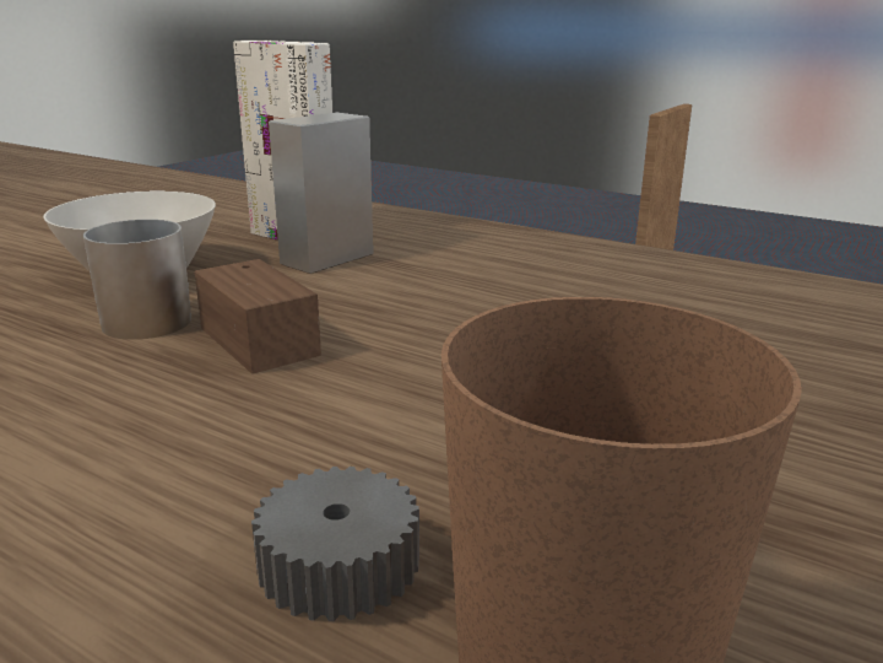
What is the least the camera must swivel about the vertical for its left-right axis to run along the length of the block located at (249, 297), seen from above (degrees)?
54

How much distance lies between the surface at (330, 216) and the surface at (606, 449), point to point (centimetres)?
38.5

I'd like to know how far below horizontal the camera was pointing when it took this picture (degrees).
23

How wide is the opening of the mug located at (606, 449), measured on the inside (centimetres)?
7.2

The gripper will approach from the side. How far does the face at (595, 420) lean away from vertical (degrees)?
3

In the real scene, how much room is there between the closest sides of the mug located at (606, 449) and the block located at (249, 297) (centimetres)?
14.1

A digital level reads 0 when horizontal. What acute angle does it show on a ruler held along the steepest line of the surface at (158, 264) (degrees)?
90

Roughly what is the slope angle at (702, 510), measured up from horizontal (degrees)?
87

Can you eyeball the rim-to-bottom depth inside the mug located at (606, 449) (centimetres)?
8.4

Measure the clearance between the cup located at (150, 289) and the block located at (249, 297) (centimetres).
0.9

